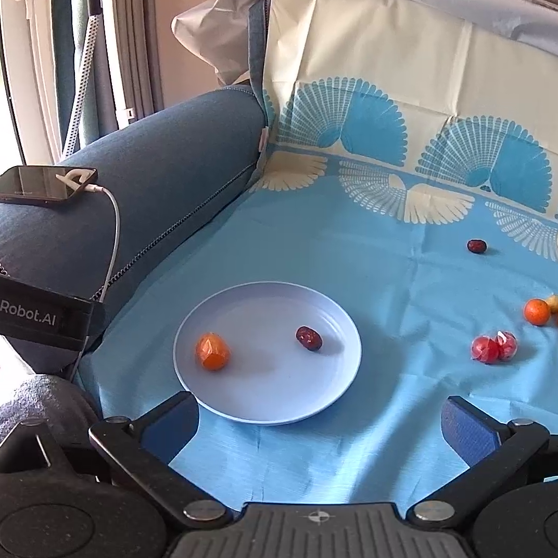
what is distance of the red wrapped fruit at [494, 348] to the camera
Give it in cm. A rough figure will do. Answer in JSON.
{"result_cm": 42}

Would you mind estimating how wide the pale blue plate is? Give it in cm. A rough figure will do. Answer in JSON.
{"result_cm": 20}

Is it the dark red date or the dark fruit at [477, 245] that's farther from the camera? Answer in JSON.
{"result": "dark fruit"}

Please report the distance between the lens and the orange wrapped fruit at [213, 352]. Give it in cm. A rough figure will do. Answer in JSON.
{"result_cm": 38}

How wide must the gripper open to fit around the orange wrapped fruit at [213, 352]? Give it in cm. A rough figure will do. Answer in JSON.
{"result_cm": 4}

